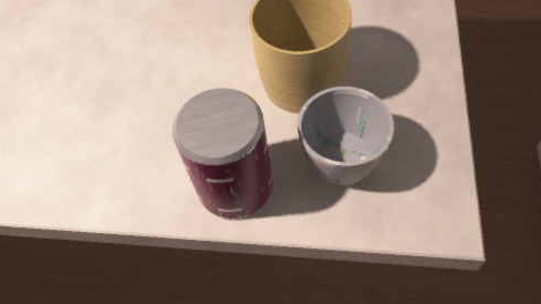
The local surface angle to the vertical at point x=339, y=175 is 12°.
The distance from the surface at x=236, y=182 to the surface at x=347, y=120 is 0.143 metres.
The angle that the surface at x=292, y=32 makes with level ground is 85°.
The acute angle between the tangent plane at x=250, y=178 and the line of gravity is 0°.
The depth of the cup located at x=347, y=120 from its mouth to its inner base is 0.054 metres.
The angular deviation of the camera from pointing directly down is 31°.
